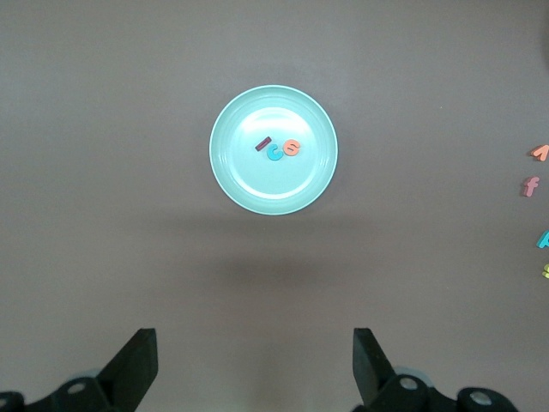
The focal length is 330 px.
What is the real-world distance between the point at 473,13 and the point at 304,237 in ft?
1.408

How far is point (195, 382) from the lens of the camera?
606mm

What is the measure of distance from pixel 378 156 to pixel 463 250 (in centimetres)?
22.1

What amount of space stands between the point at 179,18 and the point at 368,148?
1.150 feet

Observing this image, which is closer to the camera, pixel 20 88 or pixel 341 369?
pixel 20 88

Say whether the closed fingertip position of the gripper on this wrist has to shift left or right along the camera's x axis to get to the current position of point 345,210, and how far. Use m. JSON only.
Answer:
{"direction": "right", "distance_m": 0.123}

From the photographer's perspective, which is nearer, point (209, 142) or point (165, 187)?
point (209, 142)

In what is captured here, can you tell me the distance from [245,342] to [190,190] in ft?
0.936

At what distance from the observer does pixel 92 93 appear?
514mm

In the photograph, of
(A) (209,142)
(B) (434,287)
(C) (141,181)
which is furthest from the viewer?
(B) (434,287)

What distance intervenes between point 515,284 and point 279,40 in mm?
572

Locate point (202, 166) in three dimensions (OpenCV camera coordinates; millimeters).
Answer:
(-120, -70, 536)

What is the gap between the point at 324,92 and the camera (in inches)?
20.37

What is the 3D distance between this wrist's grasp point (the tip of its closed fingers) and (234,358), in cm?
48.4

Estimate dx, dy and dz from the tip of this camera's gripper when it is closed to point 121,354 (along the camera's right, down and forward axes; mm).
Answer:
(-49, -8, -39)

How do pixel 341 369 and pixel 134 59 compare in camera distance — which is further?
pixel 341 369

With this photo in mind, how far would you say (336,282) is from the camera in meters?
0.573

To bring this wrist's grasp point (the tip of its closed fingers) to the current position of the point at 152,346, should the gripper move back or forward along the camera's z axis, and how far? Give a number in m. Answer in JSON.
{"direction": "back", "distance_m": 0.018}

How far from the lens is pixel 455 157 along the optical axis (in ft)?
1.762

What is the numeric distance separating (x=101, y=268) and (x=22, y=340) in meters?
0.204

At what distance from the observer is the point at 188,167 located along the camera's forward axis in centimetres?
53.6

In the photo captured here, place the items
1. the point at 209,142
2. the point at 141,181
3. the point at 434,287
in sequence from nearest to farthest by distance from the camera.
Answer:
the point at 209,142, the point at 141,181, the point at 434,287

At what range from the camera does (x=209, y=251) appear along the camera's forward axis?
56.1 centimetres

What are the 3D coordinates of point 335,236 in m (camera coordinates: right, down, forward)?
(0.098, 0.045, 0.558)

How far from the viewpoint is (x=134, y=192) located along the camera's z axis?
543mm

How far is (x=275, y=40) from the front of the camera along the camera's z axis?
503 millimetres

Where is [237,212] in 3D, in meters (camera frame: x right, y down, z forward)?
(-0.066, 0.005, 0.550)
